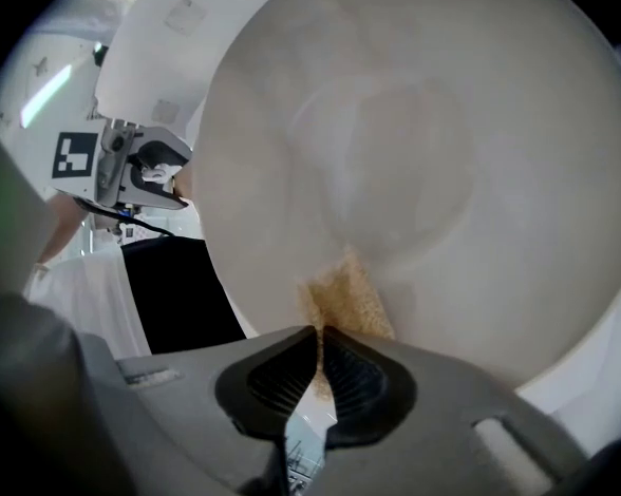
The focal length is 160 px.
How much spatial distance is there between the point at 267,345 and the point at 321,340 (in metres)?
0.04

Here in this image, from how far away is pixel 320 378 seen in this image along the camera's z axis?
104mm

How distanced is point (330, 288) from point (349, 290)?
0.01 meters

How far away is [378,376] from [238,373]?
0.06 metres

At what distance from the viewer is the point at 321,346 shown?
4.04 inches

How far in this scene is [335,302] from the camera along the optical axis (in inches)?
4.53

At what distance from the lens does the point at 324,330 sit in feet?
0.34

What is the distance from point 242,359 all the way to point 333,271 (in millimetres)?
84

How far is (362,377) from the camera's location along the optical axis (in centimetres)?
6.4

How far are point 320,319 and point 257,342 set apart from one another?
5.0 cm

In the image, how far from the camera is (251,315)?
20.4 centimetres

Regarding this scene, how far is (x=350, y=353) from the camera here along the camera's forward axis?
7.7 centimetres

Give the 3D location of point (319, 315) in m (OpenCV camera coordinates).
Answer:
(0.006, 0.050, 0.113)

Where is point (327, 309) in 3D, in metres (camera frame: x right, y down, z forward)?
(0.013, 0.046, 0.114)

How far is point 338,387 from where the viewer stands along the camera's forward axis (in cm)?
8.4

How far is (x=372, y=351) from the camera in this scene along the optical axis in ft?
0.22

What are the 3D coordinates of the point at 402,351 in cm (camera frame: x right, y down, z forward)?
(4.2, 4.9, 6.0)
